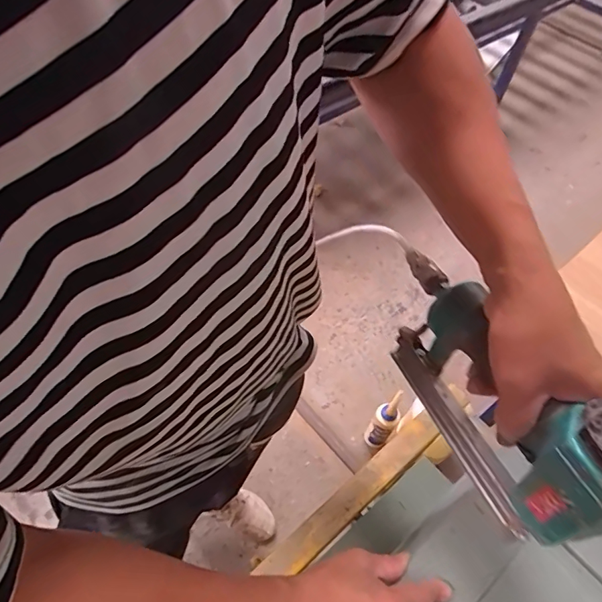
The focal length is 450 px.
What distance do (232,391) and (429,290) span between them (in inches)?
7.83

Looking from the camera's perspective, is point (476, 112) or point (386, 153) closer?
point (476, 112)

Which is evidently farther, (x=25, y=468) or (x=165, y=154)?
(x=25, y=468)

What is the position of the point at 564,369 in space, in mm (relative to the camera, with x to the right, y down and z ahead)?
(169, 44, 284)

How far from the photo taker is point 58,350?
0.632ft

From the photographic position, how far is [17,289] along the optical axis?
0.163 m

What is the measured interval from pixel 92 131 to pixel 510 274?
256 millimetres

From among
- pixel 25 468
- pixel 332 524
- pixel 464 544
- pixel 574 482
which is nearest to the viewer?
pixel 25 468

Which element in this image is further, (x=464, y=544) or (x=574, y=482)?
(x=464, y=544)

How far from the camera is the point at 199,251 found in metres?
0.211

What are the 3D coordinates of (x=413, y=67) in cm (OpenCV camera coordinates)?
(7.6, -15.6, 31.0)

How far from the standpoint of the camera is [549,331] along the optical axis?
0.285m

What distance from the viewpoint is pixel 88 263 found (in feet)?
0.585

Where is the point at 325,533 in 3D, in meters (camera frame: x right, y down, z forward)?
(0.033, 0.307, 0.569)

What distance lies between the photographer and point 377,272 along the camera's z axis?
1.604 m

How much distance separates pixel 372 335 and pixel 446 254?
405mm

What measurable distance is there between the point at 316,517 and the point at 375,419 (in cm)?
56.5

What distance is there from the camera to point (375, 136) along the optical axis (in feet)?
1.994

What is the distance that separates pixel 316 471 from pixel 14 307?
1133 mm

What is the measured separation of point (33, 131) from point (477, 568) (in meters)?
0.462

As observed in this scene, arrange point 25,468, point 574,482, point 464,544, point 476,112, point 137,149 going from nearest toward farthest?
point 137,149 < point 25,468 < point 574,482 < point 476,112 < point 464,544

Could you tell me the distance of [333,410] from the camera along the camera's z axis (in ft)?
4.217

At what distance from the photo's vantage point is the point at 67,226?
165 millimetres
